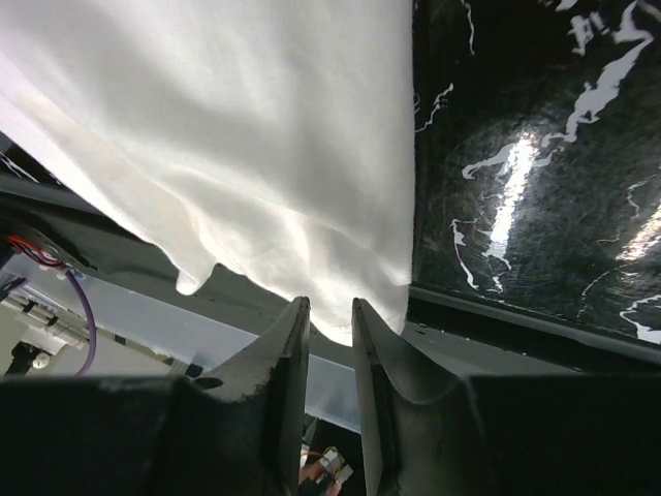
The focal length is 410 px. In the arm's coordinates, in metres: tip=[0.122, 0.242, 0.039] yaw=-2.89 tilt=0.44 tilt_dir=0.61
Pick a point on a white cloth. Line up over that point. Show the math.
White cloth: at (240, 131)
Going straight down, the gripper lands at: (340, 282)
Offset right in the image ≈ -0.031 m
Offset up in the image ≈ 0.062 m
Image right, in the arm's axes = (cos(yaw), sin(yaw)) = (cos(-2.89), sin(-2.89)) = (-0.969, -0.249)
Image up, in the arm's axes = (-sin(yaw), cos(yaw)) = (0.249, -0.969)
Move = offset right × image right + offset up × image up = -0.031 × (-0.969, -0.249) + 0.062 × (0.249, -0.969) = (0.045, -0.052) m
Target = tip + move = (0.122, 0.242) + (0.045, -0.052) = (0.167, 0.190) m
Distance to move = √(0.045² + (-0.052)²) = 0.069 m
Lined up to begin with (within 0.02 m)? 0.069 ≥ 0.02, so no
